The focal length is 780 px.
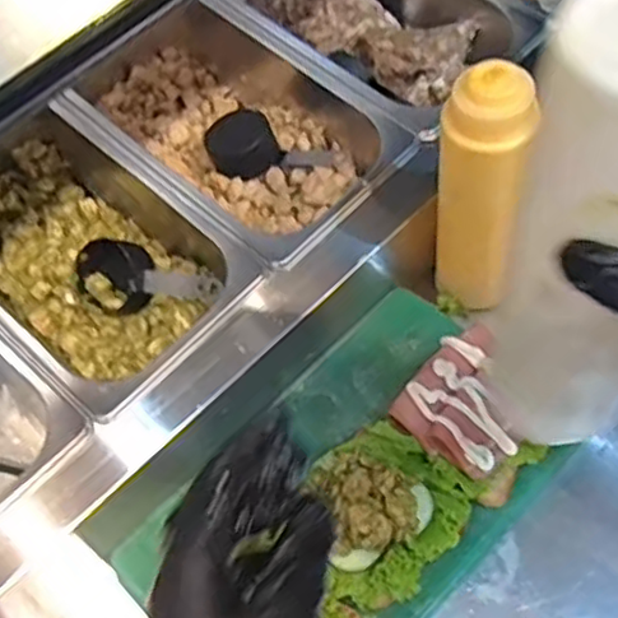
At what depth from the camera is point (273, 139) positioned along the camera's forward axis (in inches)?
28.72

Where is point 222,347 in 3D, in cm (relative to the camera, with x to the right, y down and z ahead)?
(-6.5, 2.9, 58.1)

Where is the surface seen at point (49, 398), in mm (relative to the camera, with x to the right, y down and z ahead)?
(-188, 65, 560)

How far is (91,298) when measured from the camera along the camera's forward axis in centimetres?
64.8

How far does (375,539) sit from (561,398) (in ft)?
0.58

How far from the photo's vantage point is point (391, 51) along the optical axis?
76.0 cm

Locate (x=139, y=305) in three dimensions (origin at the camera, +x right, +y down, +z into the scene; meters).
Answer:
(-0.143, -0.002, 0.660)

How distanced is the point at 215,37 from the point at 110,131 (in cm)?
17.6

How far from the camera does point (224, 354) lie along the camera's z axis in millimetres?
580

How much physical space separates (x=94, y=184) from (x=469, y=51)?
0.38 m

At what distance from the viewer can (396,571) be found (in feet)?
1.67

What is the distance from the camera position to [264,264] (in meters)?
0.61

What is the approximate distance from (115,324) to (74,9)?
440 mm

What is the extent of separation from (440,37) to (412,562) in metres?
0.49

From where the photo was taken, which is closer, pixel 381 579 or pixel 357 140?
pixel 381 579

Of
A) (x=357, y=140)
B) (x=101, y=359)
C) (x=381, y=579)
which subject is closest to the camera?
(x=381, y=579)

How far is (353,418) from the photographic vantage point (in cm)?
61.3

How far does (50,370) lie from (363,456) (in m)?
0.24

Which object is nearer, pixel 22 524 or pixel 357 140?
pixel 22 524

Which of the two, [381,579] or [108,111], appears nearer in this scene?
[381,579]

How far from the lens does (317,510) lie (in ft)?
1.04

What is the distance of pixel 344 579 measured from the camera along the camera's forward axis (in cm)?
52.0

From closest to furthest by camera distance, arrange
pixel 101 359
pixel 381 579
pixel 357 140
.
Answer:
pixel 381 579 < pixel 101 359 < pixel 357 140
